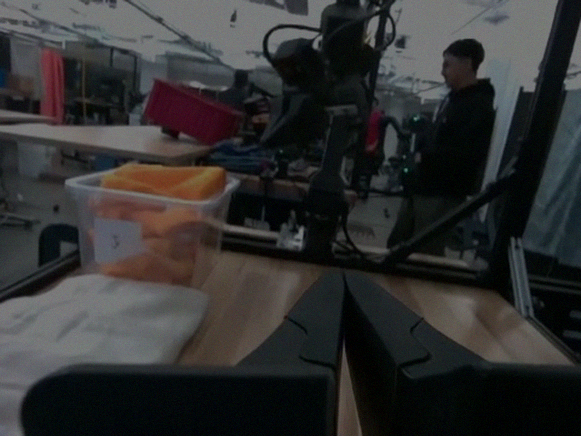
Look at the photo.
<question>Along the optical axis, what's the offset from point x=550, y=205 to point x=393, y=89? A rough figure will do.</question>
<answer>1.5 m</answer>
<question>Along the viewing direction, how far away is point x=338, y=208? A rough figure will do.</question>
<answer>0.8 m</answer>
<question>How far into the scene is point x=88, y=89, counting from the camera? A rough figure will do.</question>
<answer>4.9 m</answer>
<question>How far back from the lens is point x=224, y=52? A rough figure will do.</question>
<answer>5.0 m</answer>
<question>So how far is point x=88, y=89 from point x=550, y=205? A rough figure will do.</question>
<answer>5.1 m</answer>
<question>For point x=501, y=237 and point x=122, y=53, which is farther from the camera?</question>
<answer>Point x=122, y=53</answer>
